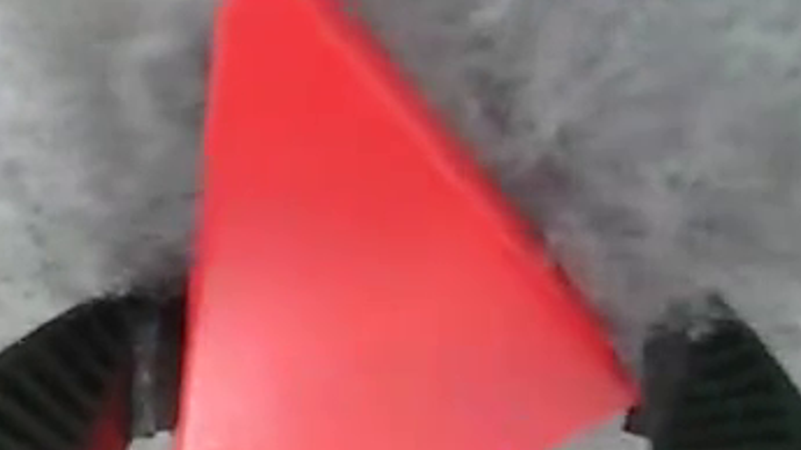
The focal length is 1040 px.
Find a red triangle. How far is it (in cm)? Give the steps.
Pixel: (393, 351)
Endpoints: (196, 263), (582, 300)
Apparent size = √((582 - 196)² + (300 - 263)²) = 388 px
Actual size ≈ 4.0 cm
Distance = focal length × actual size / apparent size = 1040 × 4.0 / 388 = 10.7 cm
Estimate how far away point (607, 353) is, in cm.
11.0
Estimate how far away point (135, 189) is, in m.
0.109
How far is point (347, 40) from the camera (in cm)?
9.3
